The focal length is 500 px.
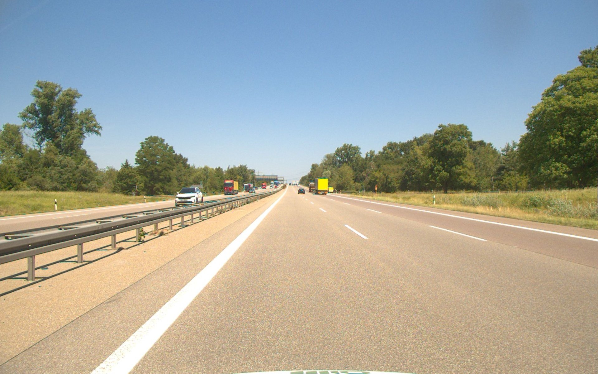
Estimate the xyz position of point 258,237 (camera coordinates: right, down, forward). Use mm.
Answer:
(-1399, 1571, 15436)

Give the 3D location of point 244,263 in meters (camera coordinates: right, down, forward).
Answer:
(-1.21, 1.53, 10.16)

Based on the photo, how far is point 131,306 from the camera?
643 cm

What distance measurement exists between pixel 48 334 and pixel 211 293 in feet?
8.09

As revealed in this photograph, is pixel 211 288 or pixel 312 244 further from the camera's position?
pixel 312 244

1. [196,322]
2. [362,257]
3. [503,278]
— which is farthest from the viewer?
[362,257]

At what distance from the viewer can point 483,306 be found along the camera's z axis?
6.62m

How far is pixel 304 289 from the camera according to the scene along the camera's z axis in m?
7.53

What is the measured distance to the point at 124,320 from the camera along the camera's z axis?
5.72 meters

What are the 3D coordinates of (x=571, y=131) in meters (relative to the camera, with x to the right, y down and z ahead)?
(26.26, -4.88, 49.41)

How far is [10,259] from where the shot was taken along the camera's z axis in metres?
7.05

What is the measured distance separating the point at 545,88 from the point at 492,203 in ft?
77.9

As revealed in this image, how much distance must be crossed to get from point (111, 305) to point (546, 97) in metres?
54.4

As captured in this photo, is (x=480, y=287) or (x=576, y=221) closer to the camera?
(x=480, y=287)

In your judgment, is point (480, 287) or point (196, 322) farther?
point (480, 287)

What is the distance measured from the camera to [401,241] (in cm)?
1478

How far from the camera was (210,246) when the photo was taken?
13103 mm

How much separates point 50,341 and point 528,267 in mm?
8658

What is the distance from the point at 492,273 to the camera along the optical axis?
9273 mm

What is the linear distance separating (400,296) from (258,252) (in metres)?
5.45

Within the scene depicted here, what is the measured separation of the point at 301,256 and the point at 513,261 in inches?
184

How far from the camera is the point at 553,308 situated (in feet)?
21.5

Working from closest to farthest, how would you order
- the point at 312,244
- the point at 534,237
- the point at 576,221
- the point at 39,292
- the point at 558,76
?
the point at 39,292 < the point at 312,244 < the point at 534,237 < the point at 576,221 < the point at 558,76
